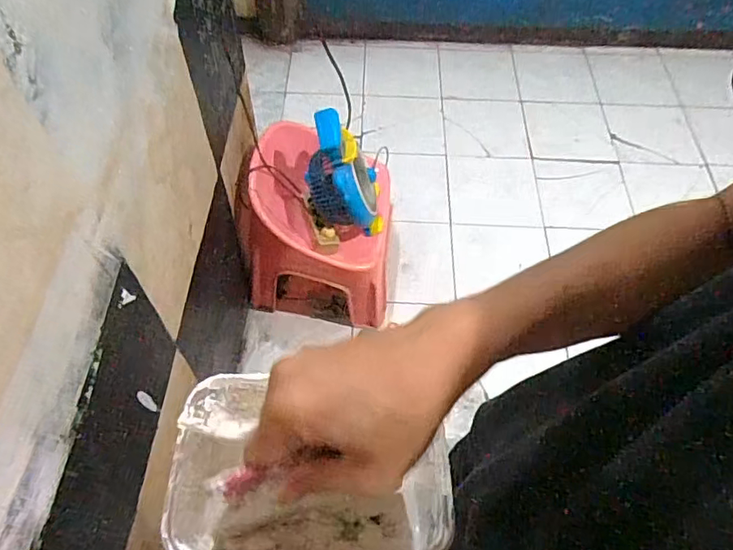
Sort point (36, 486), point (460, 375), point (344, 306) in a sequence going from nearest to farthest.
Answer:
point (460, 375), point (36, 486), point (344, 306)

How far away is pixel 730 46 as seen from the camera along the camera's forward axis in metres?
2.08

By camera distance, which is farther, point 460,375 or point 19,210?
point 19,210

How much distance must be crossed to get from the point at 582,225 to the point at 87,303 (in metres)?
1.47

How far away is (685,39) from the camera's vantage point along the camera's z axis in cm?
206.4

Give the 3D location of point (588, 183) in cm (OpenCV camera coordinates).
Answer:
(71.9, -29.9, 176.7)

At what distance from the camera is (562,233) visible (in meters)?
1.66

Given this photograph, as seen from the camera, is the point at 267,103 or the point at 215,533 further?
the point at 267,103

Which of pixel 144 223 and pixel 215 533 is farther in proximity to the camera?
pixel 144 223

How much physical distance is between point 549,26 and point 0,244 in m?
2.05

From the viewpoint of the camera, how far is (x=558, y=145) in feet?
6.00

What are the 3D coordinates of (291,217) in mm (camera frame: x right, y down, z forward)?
(-180, -137, 1258)

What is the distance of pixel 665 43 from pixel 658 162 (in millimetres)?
595

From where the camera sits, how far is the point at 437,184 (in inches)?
68.41

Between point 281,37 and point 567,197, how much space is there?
116.9 centimetres

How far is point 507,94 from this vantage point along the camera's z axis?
6.353 feet

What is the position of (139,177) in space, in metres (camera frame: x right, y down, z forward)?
(-0.306, -0.131, 0.702)

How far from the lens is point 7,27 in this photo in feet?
1.39

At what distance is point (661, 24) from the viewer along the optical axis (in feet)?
6.63

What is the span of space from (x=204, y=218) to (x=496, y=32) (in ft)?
4.86

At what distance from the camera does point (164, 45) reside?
2.461ft

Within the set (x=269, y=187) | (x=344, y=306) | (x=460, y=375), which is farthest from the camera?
(x=344, y=306)

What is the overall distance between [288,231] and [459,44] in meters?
1.23
